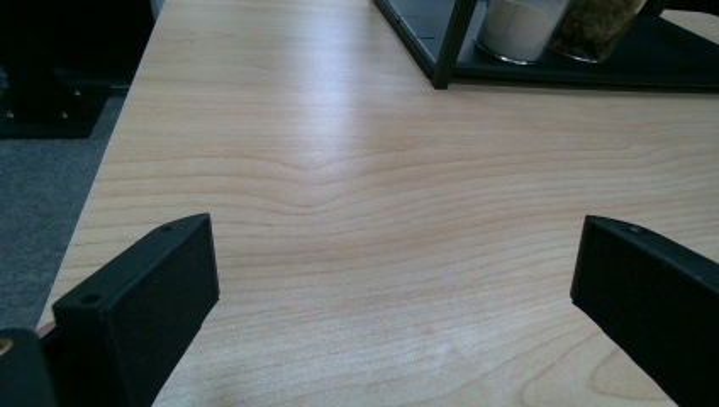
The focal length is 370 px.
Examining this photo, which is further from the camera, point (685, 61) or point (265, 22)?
point (685, 61)

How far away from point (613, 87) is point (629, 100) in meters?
0.021

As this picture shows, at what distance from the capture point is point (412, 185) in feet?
0.611

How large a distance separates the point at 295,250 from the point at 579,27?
0.317 meters

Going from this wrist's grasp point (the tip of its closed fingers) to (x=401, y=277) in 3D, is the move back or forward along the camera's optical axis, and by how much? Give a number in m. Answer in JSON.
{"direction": "forward", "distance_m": 0.033}

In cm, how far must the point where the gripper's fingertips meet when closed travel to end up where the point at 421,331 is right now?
4.4

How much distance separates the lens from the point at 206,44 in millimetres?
262

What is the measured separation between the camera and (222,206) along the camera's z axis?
15.9 cm

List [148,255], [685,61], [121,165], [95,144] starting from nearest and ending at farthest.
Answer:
1. [148,255]
2. [121,165]
3. [685,61]
4. [95,144]

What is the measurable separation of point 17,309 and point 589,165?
0.988 metres

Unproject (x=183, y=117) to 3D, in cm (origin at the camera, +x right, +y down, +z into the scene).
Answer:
(-9.5, -4.7, 19.9)

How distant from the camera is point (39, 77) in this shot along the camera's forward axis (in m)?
1.027

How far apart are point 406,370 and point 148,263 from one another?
8.9 centimetres

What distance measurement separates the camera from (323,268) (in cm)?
14.4

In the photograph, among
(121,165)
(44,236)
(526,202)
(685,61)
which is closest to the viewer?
(121,165)

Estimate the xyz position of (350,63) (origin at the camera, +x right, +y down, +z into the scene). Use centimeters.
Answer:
(-0.7, -10.4, 27.3)

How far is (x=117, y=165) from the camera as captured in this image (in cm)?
16.8

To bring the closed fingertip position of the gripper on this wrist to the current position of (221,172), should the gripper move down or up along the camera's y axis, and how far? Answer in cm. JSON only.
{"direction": "up", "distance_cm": 2.2}

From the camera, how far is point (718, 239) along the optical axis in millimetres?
191

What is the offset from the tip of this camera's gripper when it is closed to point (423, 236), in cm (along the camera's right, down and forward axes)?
(1.9, 0.7, 5.0)

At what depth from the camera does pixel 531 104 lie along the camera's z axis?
269 millimetres

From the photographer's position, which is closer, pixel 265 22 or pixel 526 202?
pixel 526 202

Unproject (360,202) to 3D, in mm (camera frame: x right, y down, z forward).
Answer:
(0, -1, 173)

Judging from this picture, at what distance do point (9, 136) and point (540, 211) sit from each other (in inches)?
54.64

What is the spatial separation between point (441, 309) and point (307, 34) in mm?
251

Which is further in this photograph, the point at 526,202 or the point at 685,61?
the point at 685,61

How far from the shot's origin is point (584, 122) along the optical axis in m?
0.262
